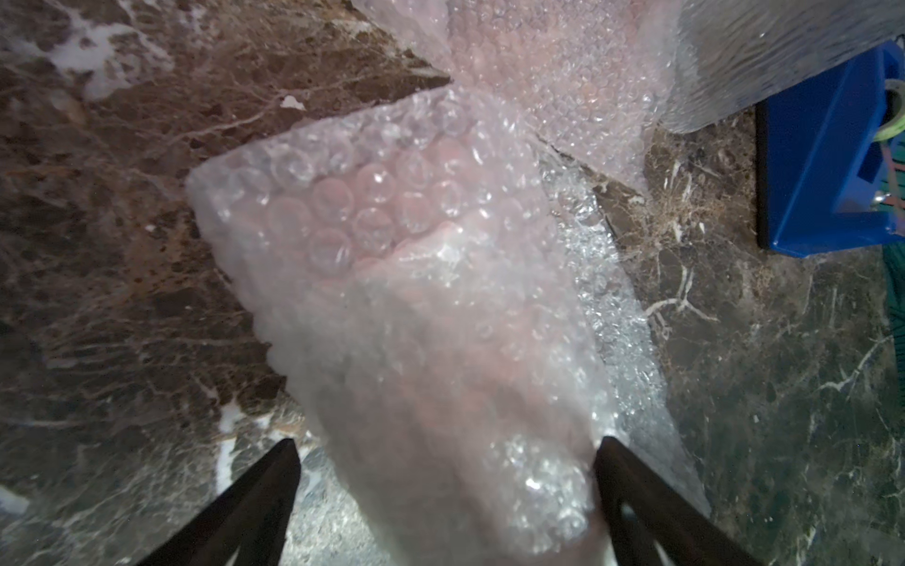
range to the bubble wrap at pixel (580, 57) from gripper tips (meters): 0.217
